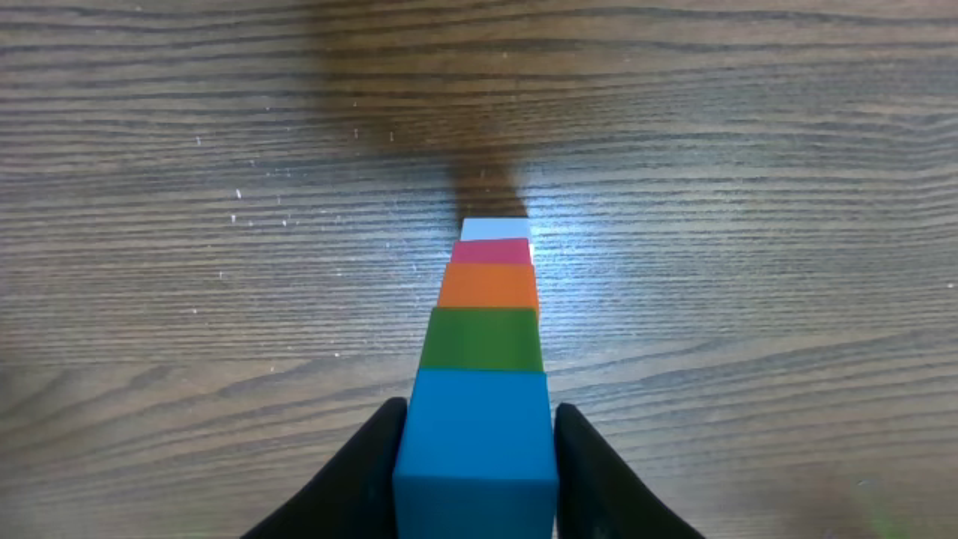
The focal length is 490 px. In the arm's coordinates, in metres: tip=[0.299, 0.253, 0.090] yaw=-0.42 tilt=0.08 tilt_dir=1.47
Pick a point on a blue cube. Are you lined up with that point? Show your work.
Blue cube: at (478, 427)
Where the gripper would land: (478, 425)
Offset right in the image: about 0.001 m
Offset up in the image: about 0.012 m
Image right, in the arm's axes = (cos(yaw), sin(yaw)) = (cos(-0.42), sin(-0.42)) = (0.913, -0.408)
Image up, in the arm's axes = (-sin(yaw), cos(yaw)) = (0.408, 0.913)
Move = offset right * image right + offset up * image up = 0.001 * (0.913, -0.408) + 0.012 * (0.408, 0.913) = (0.006, 0.011) m
Target = tip + move = (0.299, 0.253) + (0.006, 0.011) = (0.305, 0.264) m
Length of the move = sqrt(0.006^2 + 0.011^2) = 0.013 m
Lined up (within 0.02 m)? 0.013 < 0.02, so yes
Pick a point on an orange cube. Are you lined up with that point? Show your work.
Orange cube: at (490, 285)
Where the gripper would land: (478, 425)
Offset right in the image: about 0.002 m
Offset up in the image: about 0.015 m
Image right, in the arm's axes = (cos(yaw), sin(yaw)) = (cos(-0.42), sin(-0.42)) = (0.913, -0.408)
Image up, in the arm's axes = (-sin(yaw), cos(yaw)) = (0.408, 0.913)
Move = offset right * image right + offset up * image up = 0.002 * (0.913, -0.408) + 0.015 * (0.408, 0.913) = (0.008, 0.013) m
Target = tip + move = (0.299, 0.253) + (0.008, 0.013) = (0.307, 0.266) m
Length of the move = sqrt(0.008^2 + 0.013^2) = 0.015 m
Lined up (within 0.02 m)? 0.015 < 0.02, so yes
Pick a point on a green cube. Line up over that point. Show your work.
Green cube: at (479, 337)
Where the gripper would land: (478, 425)
Offset right in the image: about 0.000 m
Offset up in the image: about 0.014 m
Image right, in the arm's axes = (cos(yaw), sin(yaw)) = (cos(-0.42), sin(-0.42)) = (0.913, -0.408)
Image up, in the arm's axes = (-sin(yaw), cos(yaw)) = (0.408, 0.913)
Move = offset right * image right + offset up * image up = 0.000 * (0.913, -0.408) + 0.014 * (0.408, 0.913) = (0.006, 0.013) m
Target = tip + move = (0.299, 0.253) + (0.006, 0.013) = (0.305, 0.266) m
Length of the move = sqrt(0.006^2 + 0.013^2) = 0.014 m
Lined up already (within 0.02 m)? 0.014 < 0.02, so yes
